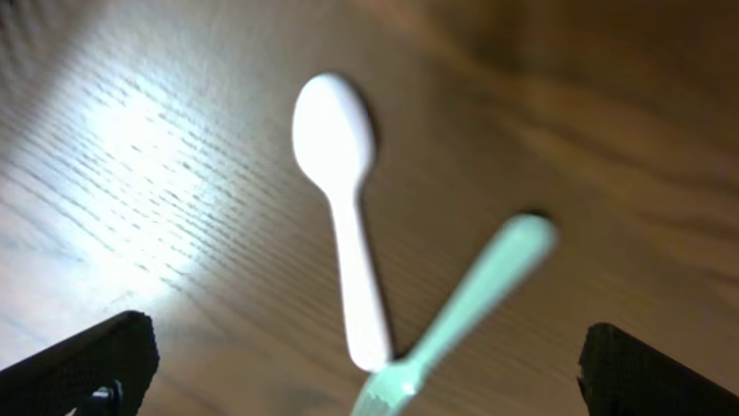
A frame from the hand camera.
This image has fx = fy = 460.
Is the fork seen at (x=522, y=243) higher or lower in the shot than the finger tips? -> Higher.
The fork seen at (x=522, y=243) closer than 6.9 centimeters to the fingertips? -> No.
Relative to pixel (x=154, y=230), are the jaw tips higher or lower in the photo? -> Lower.
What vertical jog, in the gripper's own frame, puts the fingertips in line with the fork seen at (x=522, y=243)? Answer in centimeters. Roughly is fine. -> Down: 5 centimeters.
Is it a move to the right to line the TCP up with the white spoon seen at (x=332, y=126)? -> No.
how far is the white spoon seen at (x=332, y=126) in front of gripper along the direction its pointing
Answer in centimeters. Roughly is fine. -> 12 centimeters.
